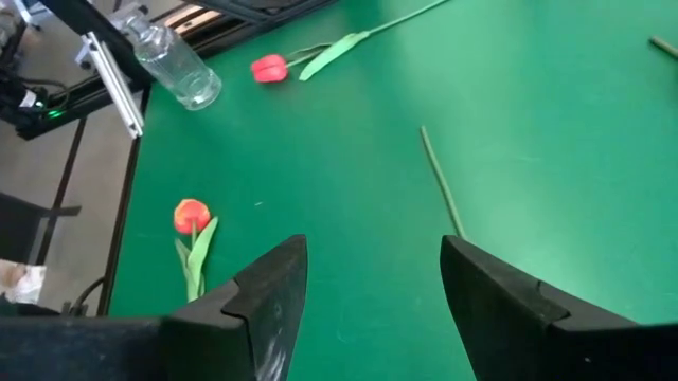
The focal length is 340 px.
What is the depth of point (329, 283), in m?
0.30
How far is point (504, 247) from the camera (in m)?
0.27
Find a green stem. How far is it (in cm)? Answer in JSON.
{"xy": [452, 211], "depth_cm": 29.4}
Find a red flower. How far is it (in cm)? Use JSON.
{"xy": [269, 68], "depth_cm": 43.1}
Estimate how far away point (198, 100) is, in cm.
46.6
